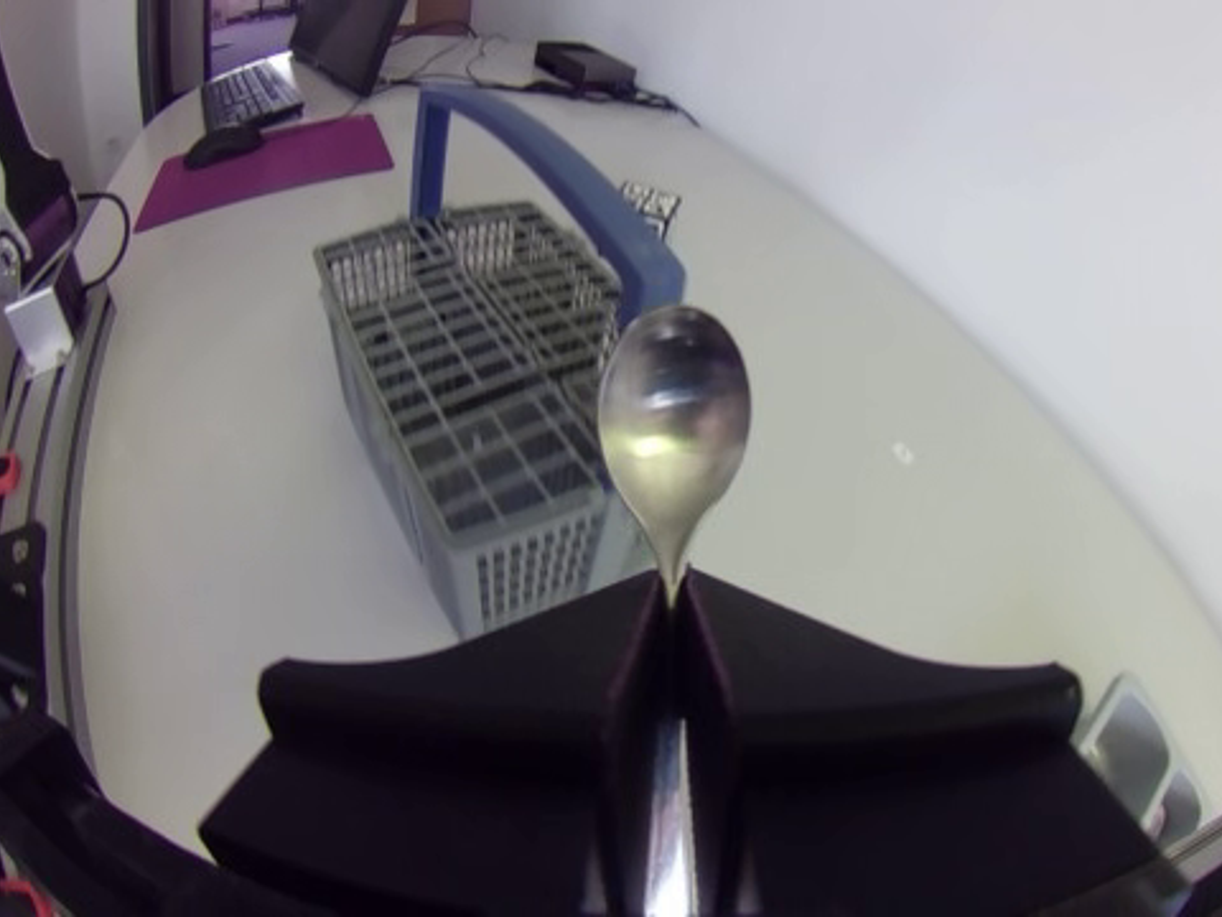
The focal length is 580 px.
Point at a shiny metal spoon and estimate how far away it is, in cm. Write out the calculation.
Location: (678, 408)
Endpoints: (604, 455), (742, 455)
Size in the image = 742 - 604 = 138 px
Actual size: about 2.7 cm
Distance from the camera = focal length * actual size / size in the image = 580 * 2.7 / 138 = 11.3 cm
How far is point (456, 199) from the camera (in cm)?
57.0
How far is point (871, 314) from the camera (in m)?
0.612
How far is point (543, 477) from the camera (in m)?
0.212
